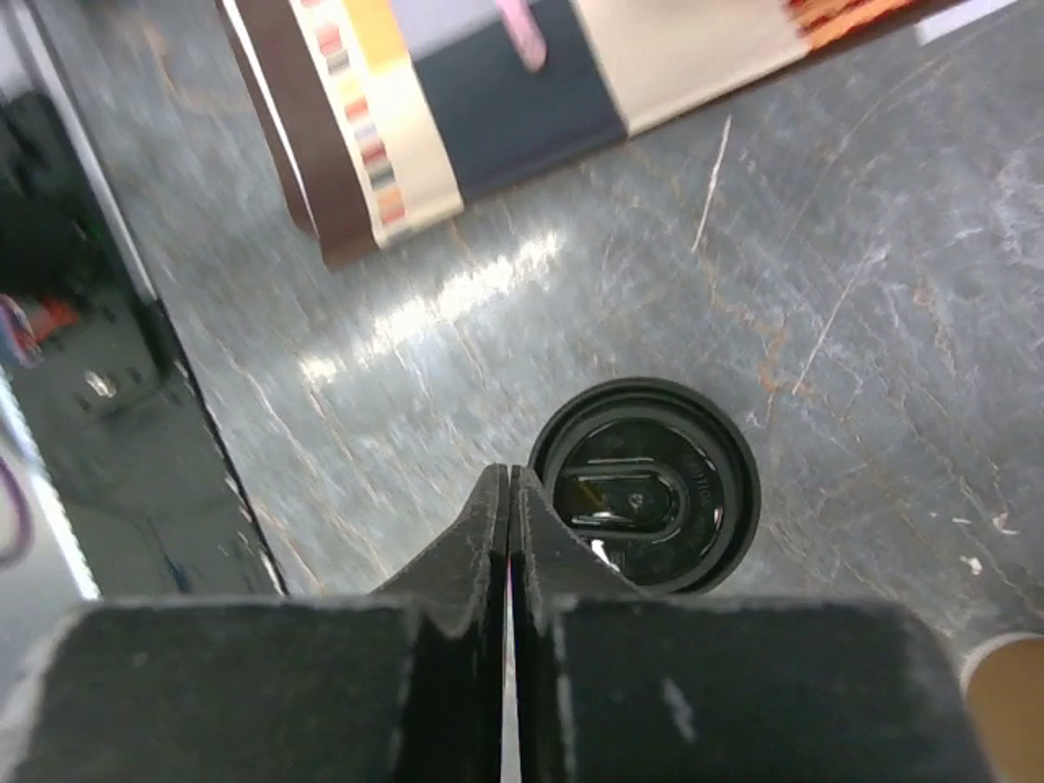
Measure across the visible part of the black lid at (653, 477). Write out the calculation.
Real span ≈ 8.6 cm
Endpoints: (574, 398), (738, 562)
Apparent span = √((738 - 574)² + (562 - 398)²) = 232 px
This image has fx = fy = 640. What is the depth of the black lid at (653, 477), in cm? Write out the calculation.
Depth = focal length · real span / apparent span = 640 · 8.6 / 232 = 23.7 cm
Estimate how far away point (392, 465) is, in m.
0.362
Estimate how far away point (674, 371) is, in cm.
33.4
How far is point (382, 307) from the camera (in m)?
0.359
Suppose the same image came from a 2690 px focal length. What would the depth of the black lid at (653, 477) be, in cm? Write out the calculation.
Depth = focal length · real span / apparent span = 2690 · 8.6 / 232 = 99.7 cm
